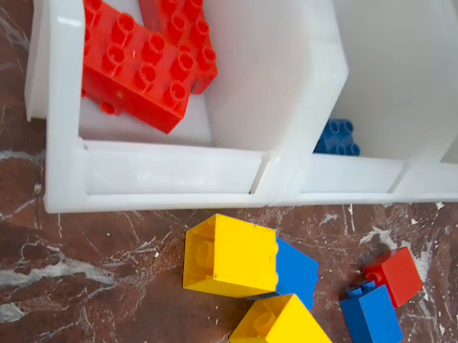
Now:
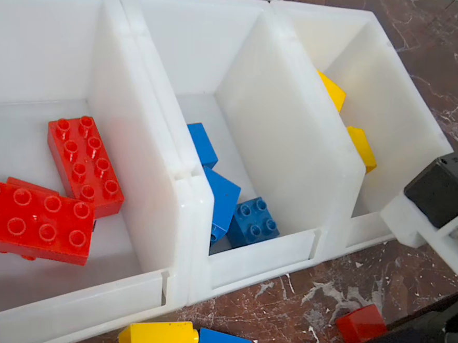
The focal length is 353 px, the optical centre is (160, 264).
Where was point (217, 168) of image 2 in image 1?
hidden
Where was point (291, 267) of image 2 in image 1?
[369, 196]
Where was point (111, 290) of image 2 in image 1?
[211, 157]
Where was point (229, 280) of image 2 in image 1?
[317, 189]
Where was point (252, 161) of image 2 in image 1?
hidden
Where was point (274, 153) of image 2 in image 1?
[371, 74]
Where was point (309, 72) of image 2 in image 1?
out of view
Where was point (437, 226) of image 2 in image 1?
moved
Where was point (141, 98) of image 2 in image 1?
out of view
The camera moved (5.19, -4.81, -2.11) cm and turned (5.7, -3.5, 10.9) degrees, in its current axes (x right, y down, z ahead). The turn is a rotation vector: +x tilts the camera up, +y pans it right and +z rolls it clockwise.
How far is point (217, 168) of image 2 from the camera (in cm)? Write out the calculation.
In image 1: hidden, so can't triangulate
Depth ≈ 29.5 cm
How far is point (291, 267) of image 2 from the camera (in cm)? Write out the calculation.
In image 1: (369, 196)
Lens distortion: small, but non-square pixels can throw off triangulation
Depth ≈ 24.7 cm
